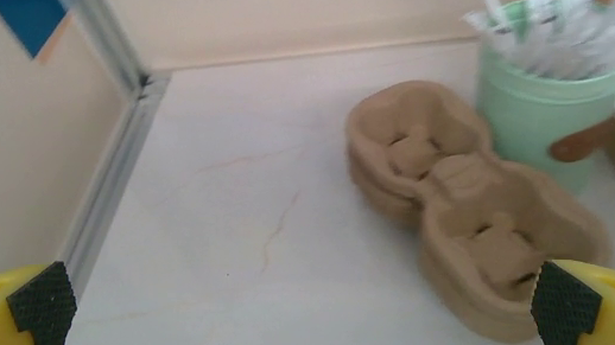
Should the TCP slide left or right to align with the mint-green cup?
Answer: Right.
From the camera, how far is the mint-green cup (centimeters)?
Answer: 34.3 centimetres.
